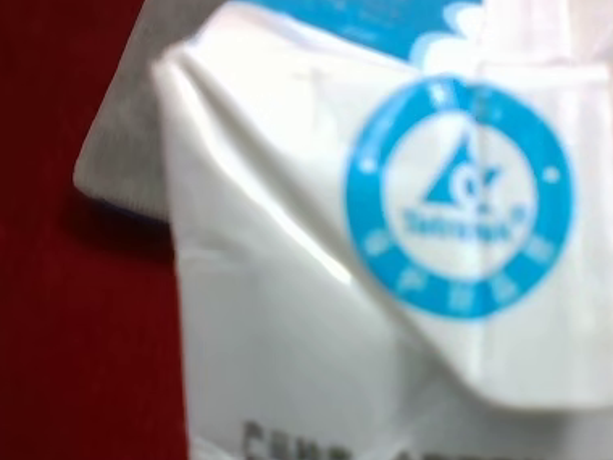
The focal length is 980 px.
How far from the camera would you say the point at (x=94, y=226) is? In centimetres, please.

38.2 centimetres

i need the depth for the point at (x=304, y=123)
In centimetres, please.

6.6 centimetres

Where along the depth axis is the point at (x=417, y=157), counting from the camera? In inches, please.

2.5 inches

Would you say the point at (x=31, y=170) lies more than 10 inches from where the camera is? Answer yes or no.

yes

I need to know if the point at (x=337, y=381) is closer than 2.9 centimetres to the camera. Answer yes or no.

no

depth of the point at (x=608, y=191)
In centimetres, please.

6.4 centimetres

